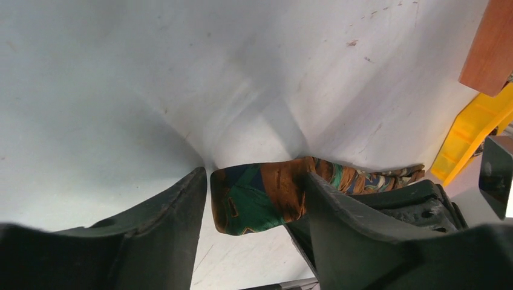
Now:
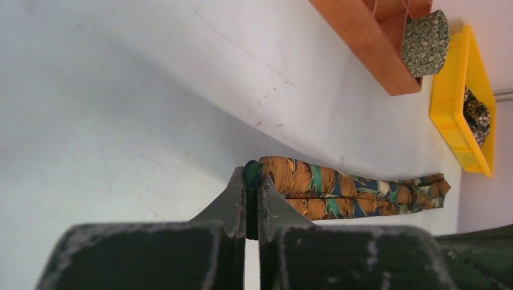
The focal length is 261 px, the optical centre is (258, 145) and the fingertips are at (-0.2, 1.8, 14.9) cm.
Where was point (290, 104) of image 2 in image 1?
[395, 36]
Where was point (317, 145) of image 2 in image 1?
[375, 101]
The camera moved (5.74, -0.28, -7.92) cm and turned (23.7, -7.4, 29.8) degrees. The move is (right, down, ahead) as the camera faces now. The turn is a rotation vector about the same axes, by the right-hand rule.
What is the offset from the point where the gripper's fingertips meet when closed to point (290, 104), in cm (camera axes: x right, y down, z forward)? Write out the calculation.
In image 1: (395, 36)
Lens distortion: small
Corrected for the turn = (395, 36) rotated by (-23.7, 7.4, -29.8) degrees = (376, 86)
Shift in x = 376 - 290 = 86 px
Pixels from centre = 376 - 258 = 118 px
Depth = (focal length · move right - pixels from centre · move ahead) / shift = (261 · 5.74 - 118 · (-7.92)) / 86 = (1498.14 - (-934.56)) / 86 = 2432.7 / 86 = 28.3 cm
Right of the camera = (x - centre x) · depth / focal length = (290 - 258) · 28.3 / 261 = 3.5 cm
Down from the camera = (y - centre y) · depth / focal length = (104 - 145) · 28.3 / 261 = -4.4 cm
Offset = (right, down, depth) - fingertips = (3.5, -4.4, 28.3) - (-0.2, 1.8, 14.9) = (3.7, -6.2, 13.4) cm
If I closed now, would that point be between the fingertips? no
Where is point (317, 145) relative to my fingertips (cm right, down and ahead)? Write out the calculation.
In image 1: (375, 101)
Lens distortion: small
Corrected for the turn = (375, 101) rotated by (-23.7, 7.4, -29.8) degrees = (401, 142)
Shift in x = 401 - 317 = 84 px
Pixels from centre = 401 - 258 = 143 px
Depth = (focal length · move right - pixels from centre · move ahead) / shift = (261 · 5.74 - 143 · (-7.92)) / 84 = (1498.14 - (-1132.56)) / 84 = 2630.7 / 84 = 31.3 cm
Right of the camera = (x - centre x) · depth / focal length = (317 - 258) · 31.3 / 261 = 7.1 cm
Down from the camera = (y - centre y) · depth / focal length = (145 - 145) · 31.3 / 261 = 0.0 cm
Offset = (right, down, depth) - fingertips = (7.1, 0.0, 31.3) - (-0.2, 1.8, 14.9) = (7.3, -1.8, 16.4) cm
If I closed now, would that point be between the fingertips? no
